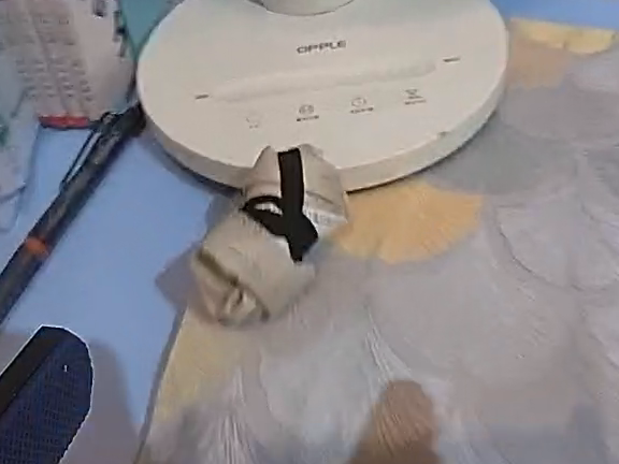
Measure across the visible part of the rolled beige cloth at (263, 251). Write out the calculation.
Real size ~ 6.0 cm
Opposite edges: (218, 322), (324, 158)
Size in pixels = sqrt((324 - 218)**2 + (322 - 158)**2) = 195 px
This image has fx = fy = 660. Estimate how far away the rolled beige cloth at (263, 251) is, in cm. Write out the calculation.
Distance from the camera = focal length * real size / size in pixels = 660 * 6.0 / 195 = 20.3 cm
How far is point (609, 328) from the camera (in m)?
0.189
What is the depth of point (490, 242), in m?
0.213
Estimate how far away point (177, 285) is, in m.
0.206
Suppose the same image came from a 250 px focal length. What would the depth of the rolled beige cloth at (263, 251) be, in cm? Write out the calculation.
Distance from the camera = focal length * real size / size in pixels = 250 * 6.0 / 195 = 7.7 cm
